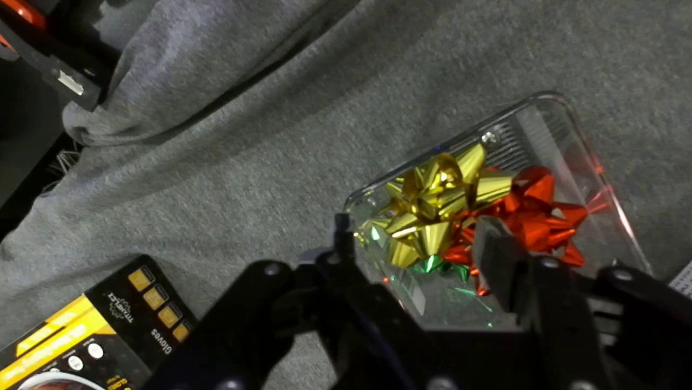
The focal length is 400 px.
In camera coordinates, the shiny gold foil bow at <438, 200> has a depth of 0.171 m.
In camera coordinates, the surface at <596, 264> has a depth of 0.240 m.
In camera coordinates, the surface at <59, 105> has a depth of 0.276 m.
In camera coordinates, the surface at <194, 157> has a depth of 0.271 m.
